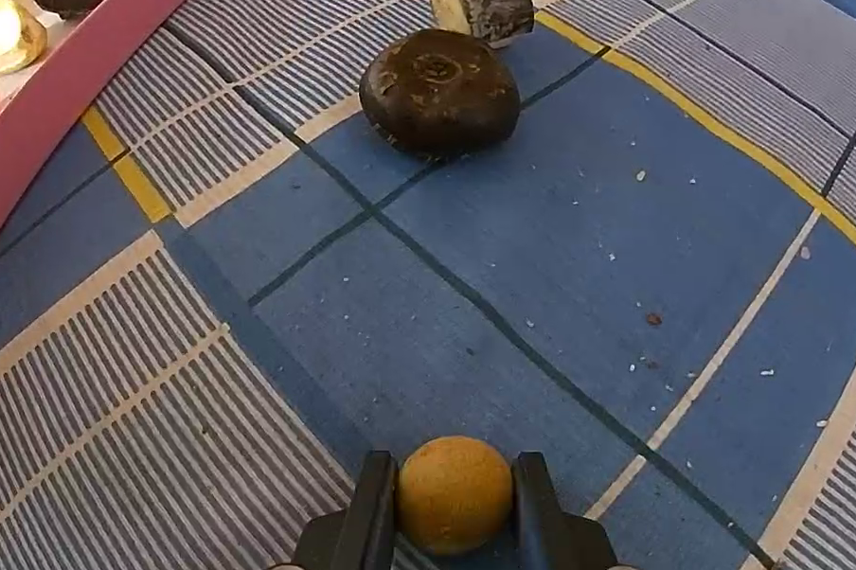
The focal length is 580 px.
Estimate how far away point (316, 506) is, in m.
0.12
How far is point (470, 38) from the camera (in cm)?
16.2
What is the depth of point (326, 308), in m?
0.14
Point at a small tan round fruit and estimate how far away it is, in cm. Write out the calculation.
Position in the image: (456, 480)
Edge pixels: (454, 436), (454, 554)
Apparent size = 554 − 436 = 118 px
Real size ≈ 2.4 cm
Depth = focal length × real size ÷ apparent size = 580 × 2.4 ÷ 118 = 11.8 cm
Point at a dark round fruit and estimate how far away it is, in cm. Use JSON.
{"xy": [441, 96], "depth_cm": 15.2}
